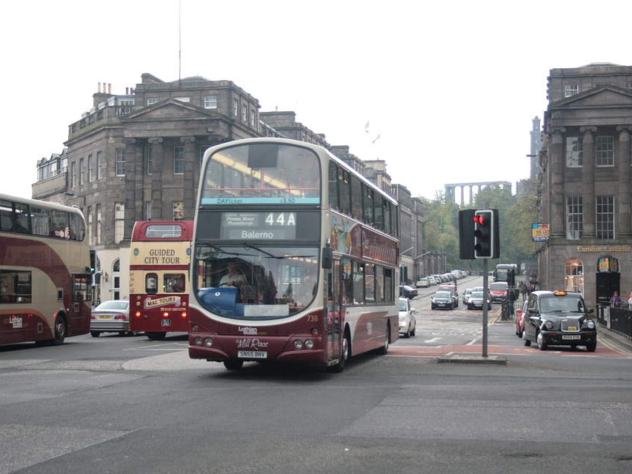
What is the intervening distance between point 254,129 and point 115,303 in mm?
38413

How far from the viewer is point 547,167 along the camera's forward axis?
68.0 meters

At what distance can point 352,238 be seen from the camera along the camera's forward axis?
16531 millimetres

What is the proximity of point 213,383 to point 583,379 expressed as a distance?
6684 mm

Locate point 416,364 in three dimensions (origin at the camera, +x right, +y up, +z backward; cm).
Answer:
(221, -280, -1767)

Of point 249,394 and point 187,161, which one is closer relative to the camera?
point 249,394

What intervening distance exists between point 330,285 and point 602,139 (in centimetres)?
5082

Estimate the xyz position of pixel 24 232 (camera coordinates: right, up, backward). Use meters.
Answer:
(-8.21, 0.11, -22.72)

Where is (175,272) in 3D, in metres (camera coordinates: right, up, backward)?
(-4.82, -1.21, -27.72)

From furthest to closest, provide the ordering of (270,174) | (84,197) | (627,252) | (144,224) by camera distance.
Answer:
(84,197) → (627,252) → (144,224) → (270,174)

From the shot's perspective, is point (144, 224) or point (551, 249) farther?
point (551, 249)

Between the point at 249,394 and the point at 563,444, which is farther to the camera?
the point at 249,394

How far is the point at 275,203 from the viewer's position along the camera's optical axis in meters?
14.4

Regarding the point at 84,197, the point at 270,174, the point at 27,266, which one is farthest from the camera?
the point at 84,197

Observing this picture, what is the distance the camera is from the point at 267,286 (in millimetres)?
14094

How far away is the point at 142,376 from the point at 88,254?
13542 millimetres

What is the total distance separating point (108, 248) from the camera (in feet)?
222

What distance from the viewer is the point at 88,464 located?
7.43 meters

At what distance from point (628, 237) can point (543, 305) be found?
120ft

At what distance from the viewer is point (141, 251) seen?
27721 mm

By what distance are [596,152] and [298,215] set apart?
50827 millimetres

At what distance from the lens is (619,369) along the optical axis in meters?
16.9

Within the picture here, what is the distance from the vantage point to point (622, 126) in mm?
58959
